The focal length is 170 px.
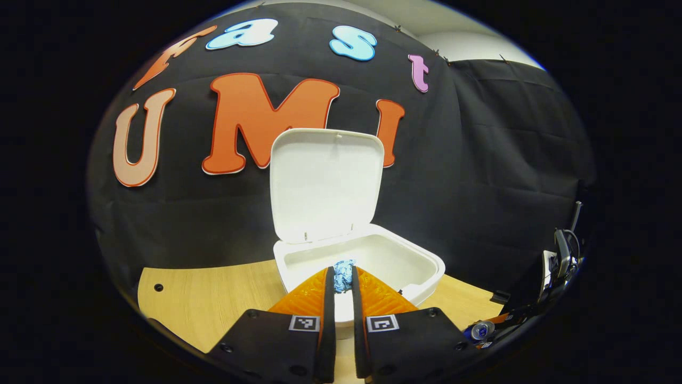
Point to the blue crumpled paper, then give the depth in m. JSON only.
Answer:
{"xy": [343, 269], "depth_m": 0.138}

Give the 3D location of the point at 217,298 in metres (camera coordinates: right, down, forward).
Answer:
(-0.373, 0.353, 0.318)

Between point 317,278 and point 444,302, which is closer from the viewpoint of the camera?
point 317,278

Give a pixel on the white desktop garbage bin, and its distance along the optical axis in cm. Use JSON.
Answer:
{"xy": [415, 264], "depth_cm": 24.8}

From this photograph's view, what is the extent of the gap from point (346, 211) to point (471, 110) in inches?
30.14

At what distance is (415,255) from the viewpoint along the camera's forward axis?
25.0 cm

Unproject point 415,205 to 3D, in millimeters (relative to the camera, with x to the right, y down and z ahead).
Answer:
(345, 51, 735)

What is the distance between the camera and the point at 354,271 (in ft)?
0.43

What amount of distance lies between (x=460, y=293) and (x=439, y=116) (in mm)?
896

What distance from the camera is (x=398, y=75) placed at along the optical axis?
520 millimetres

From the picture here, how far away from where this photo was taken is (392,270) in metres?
0.29

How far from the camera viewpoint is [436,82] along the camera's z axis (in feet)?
1.85

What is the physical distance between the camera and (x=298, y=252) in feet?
0.88

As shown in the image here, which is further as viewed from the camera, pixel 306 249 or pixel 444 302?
pixel 444 302

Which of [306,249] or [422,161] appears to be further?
[422,161]

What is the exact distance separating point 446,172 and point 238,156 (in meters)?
0.80

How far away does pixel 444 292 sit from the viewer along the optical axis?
1.555ft

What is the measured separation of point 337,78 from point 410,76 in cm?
40.6

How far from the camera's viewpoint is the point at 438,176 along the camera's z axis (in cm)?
68.1
